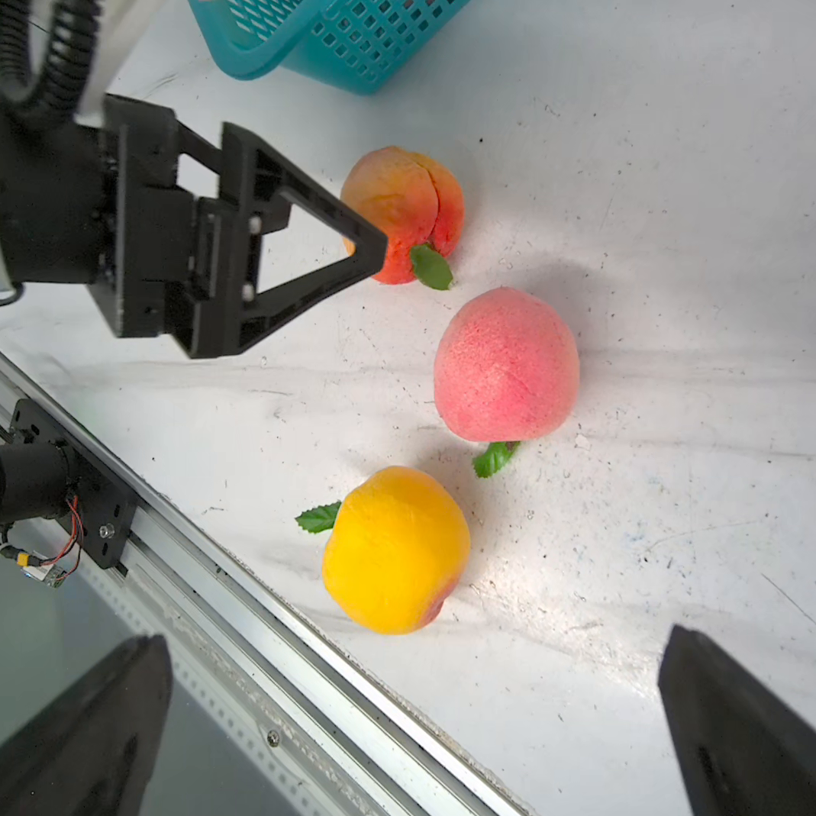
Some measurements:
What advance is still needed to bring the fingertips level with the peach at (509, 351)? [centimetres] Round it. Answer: About 15 cm.
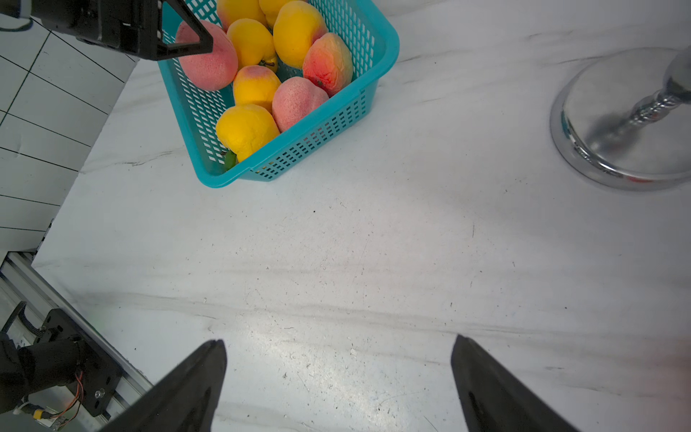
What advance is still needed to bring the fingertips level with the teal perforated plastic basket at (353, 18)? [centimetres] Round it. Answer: About 30 cm.
